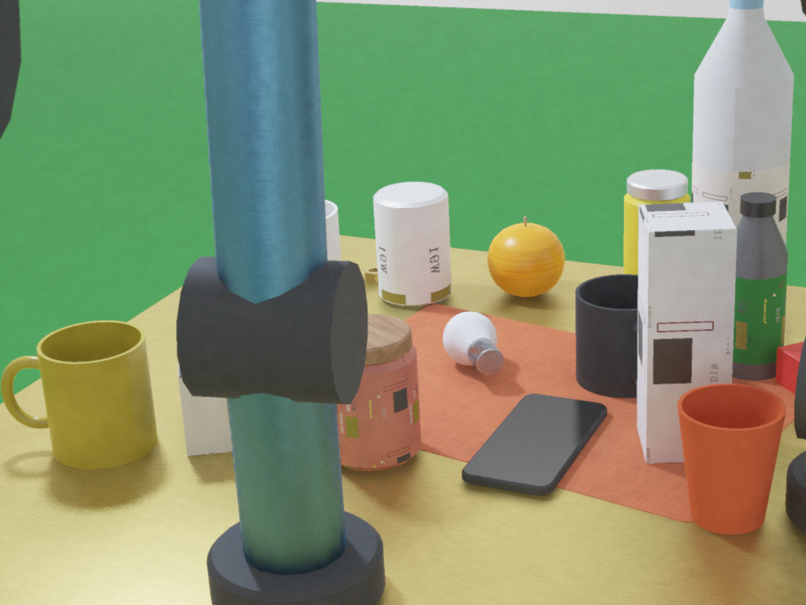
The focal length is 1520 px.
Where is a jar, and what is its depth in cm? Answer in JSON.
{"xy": [383, 401], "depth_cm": 117.3}
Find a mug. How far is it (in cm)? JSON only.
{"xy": [91, 394], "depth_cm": 120.5}
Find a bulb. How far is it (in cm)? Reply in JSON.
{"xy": [473, 343], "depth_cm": 133.8}
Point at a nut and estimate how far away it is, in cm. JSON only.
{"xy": [371, 274], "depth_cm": 157.9}
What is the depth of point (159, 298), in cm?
337.6
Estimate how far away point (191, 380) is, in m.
0.953
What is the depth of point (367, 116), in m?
4.707
